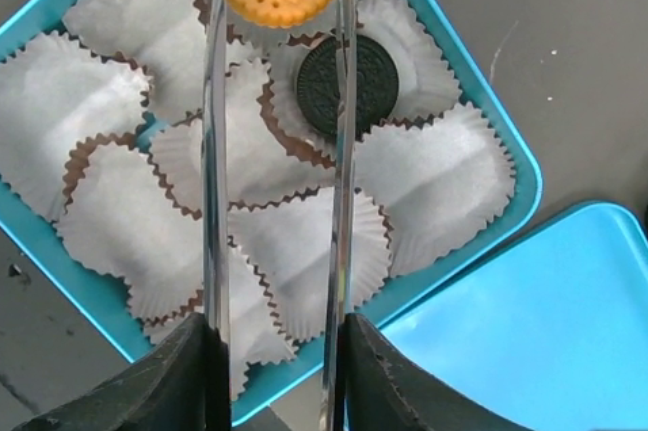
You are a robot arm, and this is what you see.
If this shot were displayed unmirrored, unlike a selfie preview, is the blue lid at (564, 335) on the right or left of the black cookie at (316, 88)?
Right.
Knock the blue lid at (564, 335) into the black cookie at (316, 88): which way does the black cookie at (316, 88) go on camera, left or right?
Left.
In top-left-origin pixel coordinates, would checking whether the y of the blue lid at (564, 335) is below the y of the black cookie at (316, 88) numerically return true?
No.
